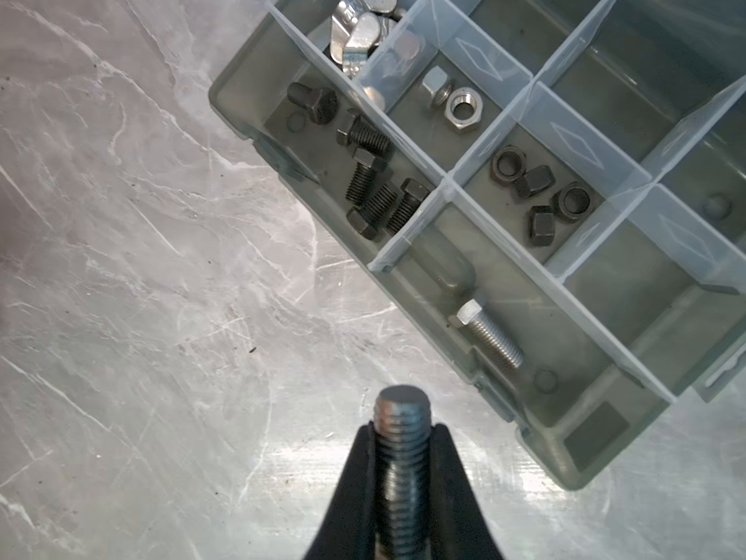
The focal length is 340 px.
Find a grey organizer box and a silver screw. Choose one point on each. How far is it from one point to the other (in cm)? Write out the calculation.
Grey organizer box: at (631, 309), depth ~ 20.7 cm
Silver screw: at (402, 405), depth ~ 8.4 cm
Offset across the image ~ 13.9 cm
Depth offset = 20.7 - 8.4 = 12.3 cm
Distance = sqrt(offset across the image**2 + depth offset**2) = sqrt(13.9**2 + 12.3**2) = 18.6 cm
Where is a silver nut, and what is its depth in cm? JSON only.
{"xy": [462, 97], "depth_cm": 22.0}
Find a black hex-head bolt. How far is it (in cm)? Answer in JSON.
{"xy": [318, 99], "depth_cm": 22.2}
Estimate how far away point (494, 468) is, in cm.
21.9
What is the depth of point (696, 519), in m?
0.200
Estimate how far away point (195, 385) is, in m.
0.260
